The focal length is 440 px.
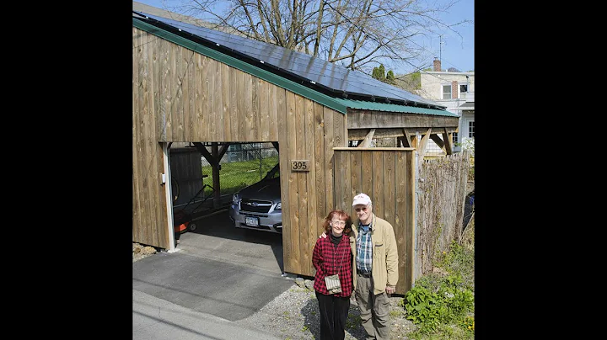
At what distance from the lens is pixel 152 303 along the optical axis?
22.0ft

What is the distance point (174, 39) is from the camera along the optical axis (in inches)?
334

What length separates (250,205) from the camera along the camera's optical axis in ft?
32.3

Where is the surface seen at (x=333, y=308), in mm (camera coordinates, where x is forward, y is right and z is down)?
(4727, 319, 1477)

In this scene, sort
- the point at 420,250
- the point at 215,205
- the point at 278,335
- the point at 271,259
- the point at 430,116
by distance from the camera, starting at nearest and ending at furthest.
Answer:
the point at 278,335 → the point at 420,250 → the point at 271,259 → the point at 430,116 → the point at 215,205

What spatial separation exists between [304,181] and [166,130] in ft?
11.5

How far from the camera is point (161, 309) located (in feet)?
21.2

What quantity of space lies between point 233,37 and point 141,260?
5.84 m

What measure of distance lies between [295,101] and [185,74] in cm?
268

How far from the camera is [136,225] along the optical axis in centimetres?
981

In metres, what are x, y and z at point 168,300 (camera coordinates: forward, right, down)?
(6.85, -2.09, 2.01)

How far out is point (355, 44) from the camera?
2519cm

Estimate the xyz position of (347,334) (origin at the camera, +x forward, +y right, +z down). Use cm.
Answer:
(546, 54, 203)

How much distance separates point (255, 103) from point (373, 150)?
2292mm

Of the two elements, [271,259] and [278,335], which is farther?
[271,259]

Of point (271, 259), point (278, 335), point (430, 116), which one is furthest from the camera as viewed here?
point (430, 116)

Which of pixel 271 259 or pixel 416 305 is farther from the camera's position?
pixel 271 259

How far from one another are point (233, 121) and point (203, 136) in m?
0.81

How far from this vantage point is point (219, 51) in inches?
313

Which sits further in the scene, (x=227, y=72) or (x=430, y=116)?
(x=430, y=116)

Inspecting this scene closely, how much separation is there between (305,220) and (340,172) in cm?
105

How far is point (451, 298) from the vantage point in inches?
229

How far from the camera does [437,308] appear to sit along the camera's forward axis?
5660 millimetres
